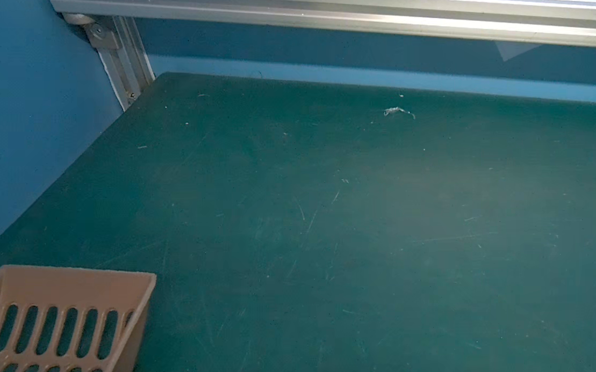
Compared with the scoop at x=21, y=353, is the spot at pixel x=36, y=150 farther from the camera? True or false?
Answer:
True.
